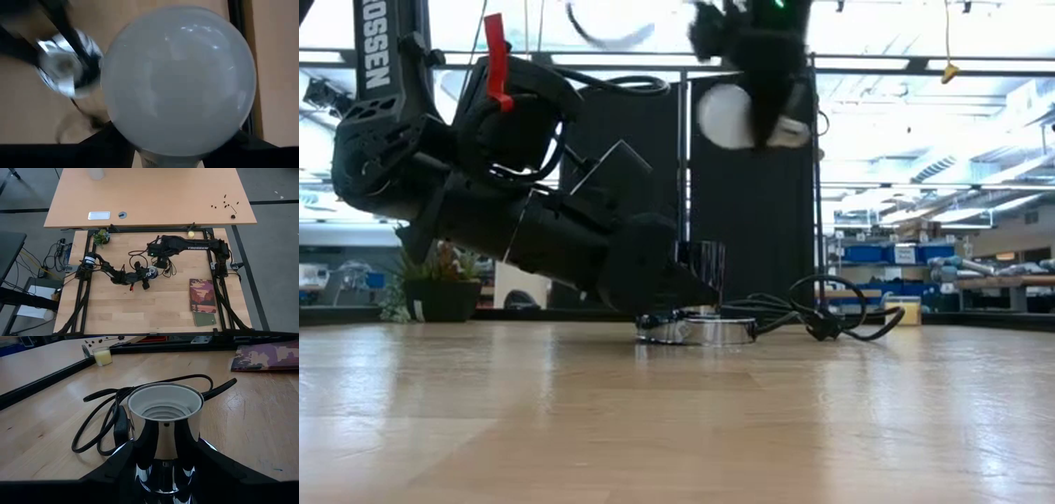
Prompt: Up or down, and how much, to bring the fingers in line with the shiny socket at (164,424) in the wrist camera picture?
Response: up by 29 mm

